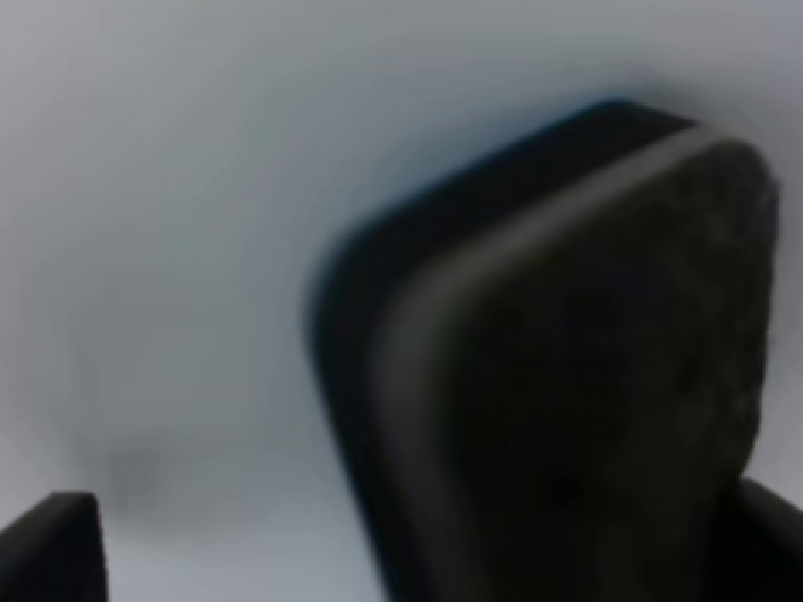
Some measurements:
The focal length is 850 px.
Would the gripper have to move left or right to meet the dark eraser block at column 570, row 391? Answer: Right.
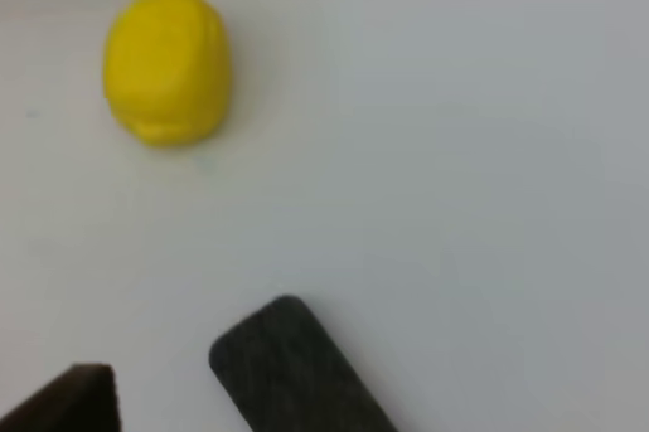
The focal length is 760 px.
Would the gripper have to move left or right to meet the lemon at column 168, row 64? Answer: Left.
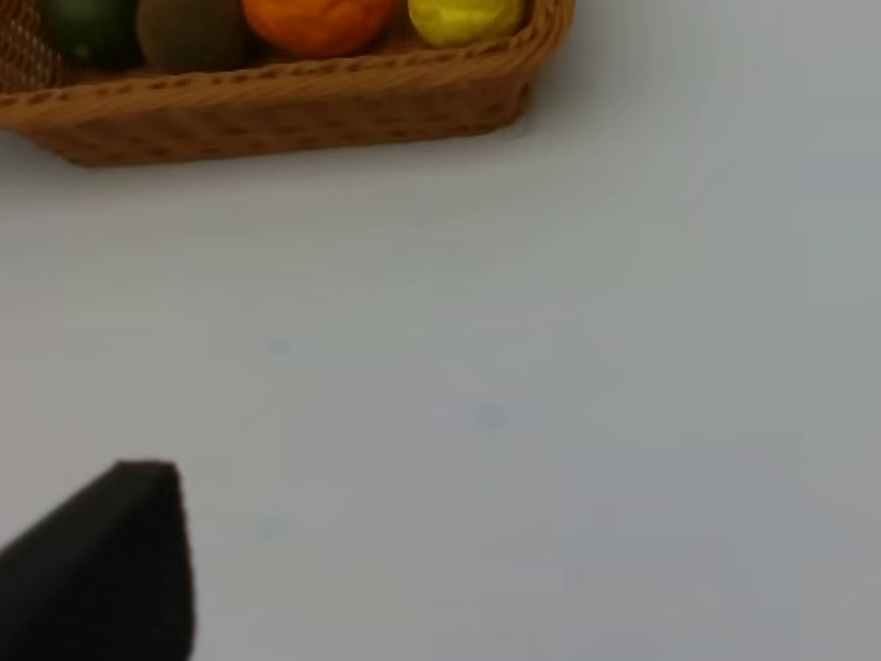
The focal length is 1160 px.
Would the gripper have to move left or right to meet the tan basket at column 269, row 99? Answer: Left.
